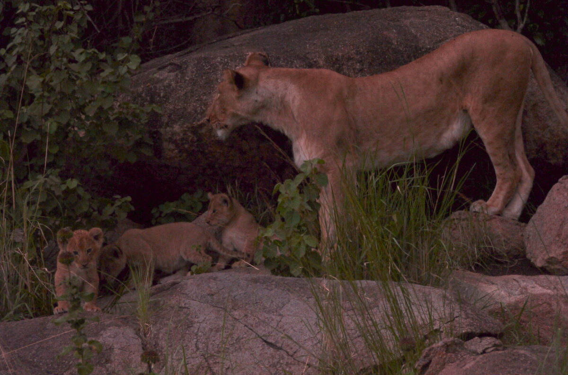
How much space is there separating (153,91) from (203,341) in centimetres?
511

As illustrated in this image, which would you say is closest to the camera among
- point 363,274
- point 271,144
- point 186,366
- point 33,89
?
point 186,366

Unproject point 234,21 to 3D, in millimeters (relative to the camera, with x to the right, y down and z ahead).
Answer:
(-556, -1874, 14492)

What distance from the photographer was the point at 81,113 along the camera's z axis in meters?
9.41

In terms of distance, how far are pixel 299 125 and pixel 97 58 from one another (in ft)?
5.17

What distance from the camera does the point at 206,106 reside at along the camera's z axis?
1090cm

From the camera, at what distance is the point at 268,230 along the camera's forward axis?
793 cm

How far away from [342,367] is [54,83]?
3.96 metres

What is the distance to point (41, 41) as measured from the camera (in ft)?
30.6

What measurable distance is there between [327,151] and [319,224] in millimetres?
859

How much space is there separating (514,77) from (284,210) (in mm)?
2513

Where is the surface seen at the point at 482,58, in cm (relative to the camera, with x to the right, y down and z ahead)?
(146, -95, 950)

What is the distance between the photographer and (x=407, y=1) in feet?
51.0

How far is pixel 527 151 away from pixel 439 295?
15.5 feet

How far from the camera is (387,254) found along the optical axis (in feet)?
22.6

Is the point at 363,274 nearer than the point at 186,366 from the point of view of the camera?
No

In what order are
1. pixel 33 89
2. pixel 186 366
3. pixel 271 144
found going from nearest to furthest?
pixel 186 366, pixel 33 89, pixel 271 144

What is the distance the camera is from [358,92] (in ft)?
32.2

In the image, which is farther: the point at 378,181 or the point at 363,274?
the point at 378,181

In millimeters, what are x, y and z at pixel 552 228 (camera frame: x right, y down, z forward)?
(1756, 269, 8422)

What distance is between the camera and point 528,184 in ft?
33.0

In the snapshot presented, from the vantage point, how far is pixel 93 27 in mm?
13531
